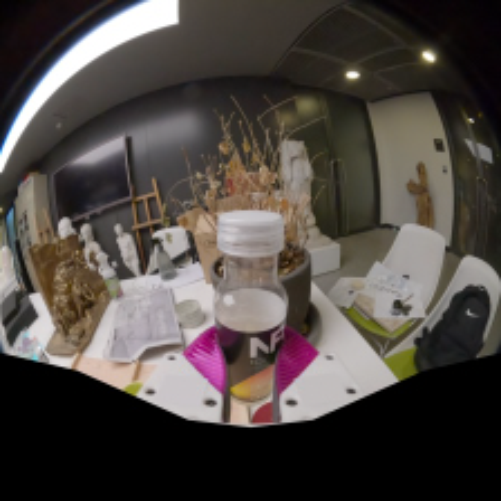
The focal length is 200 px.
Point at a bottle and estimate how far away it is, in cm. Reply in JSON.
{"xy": [251, 300], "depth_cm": 10.4}
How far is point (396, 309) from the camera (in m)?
0.70
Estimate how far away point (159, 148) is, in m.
1.99
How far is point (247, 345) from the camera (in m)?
0.11
